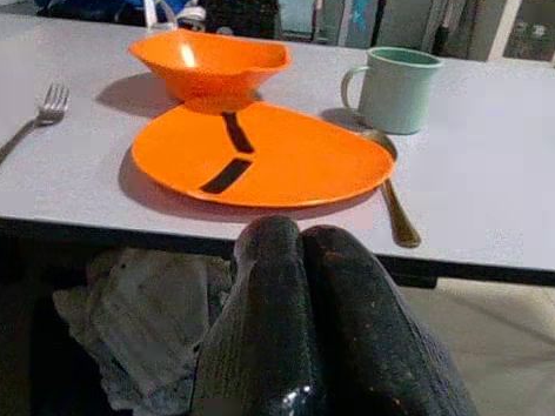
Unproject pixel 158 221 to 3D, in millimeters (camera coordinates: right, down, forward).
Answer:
(-81, 9, 319)

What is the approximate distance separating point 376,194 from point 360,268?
32.1 centimetres

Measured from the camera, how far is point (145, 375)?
30.08 inches

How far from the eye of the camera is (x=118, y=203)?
1.098 ft

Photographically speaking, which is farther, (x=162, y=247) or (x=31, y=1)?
(x=31, y=1)

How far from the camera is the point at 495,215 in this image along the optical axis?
1.241 feet

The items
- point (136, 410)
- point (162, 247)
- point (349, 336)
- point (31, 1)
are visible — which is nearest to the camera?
point (349, 336)

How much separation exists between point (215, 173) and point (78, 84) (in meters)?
0.28

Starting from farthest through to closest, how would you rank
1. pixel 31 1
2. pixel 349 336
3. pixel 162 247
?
pixel 31 1 → pixel 162 247 → pixel 349 336

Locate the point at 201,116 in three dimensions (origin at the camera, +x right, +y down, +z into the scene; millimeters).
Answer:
(-77, -92, 478)

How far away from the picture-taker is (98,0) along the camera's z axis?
945 millimetres

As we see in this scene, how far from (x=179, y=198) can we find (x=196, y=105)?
170 mm

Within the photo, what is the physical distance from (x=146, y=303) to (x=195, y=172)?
51.5 centimetres

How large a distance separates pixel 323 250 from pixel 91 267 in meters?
0.89

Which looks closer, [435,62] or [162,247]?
[162,247]

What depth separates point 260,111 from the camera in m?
0.51

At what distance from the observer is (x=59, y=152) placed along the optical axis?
0.40 metres

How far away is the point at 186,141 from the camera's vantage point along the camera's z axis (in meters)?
0.43

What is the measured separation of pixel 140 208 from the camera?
0.33 meters

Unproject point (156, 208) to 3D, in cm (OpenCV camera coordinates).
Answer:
(-8.6, 0.0, 33.4)

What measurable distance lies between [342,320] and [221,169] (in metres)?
0.34

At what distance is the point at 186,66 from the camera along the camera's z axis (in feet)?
1.93

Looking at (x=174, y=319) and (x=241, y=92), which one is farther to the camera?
(x=174, y=319)
